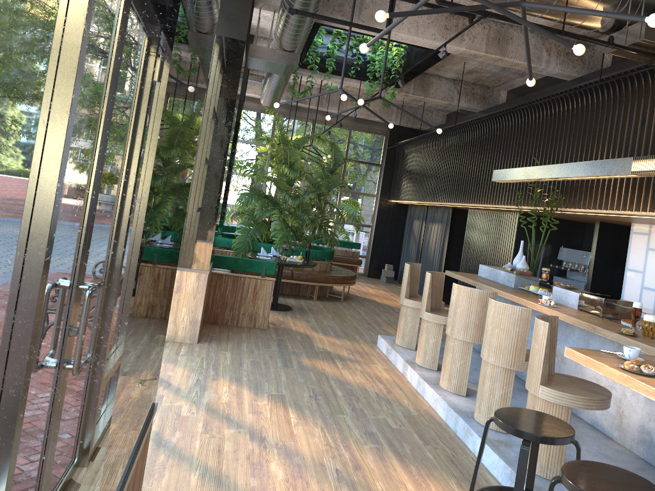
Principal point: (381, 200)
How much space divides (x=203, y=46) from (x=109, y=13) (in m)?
0.66

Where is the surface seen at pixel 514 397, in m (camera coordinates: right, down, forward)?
(1.24, 1.85, 5.29)

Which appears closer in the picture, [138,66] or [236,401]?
[138,66]

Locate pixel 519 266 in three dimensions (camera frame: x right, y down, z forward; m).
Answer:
(1.61, 0.78, 6.65)

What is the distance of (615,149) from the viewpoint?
241 inches

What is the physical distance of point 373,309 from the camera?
9.86m

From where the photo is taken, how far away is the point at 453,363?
5176mm

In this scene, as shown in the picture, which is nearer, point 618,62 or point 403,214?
point 618,62

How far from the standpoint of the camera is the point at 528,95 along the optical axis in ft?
30.7

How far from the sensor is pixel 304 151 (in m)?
13.4

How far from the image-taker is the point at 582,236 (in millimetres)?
9272

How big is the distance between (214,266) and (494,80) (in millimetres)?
6252

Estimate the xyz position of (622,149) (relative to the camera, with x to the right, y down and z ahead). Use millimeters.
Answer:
(2548, -539, 6023)

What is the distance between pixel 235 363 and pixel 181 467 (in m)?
2.21

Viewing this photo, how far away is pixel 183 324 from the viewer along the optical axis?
5.99m

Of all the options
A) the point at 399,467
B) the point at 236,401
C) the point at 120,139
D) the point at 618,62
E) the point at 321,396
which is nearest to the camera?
the point at 120,139

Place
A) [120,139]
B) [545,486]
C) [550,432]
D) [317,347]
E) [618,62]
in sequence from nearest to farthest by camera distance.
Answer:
1. [120,139]
2. [550,432]
3. [545,486]
4. [317,347]
5. [618,62]

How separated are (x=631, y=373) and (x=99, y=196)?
8.60 ft

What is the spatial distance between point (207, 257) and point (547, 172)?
3771mm

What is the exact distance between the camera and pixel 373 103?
1401cm

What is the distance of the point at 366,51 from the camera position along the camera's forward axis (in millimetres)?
3488

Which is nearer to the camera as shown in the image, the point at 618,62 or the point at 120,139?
the point at 120,139

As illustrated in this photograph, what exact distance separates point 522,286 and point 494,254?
327 centimetres
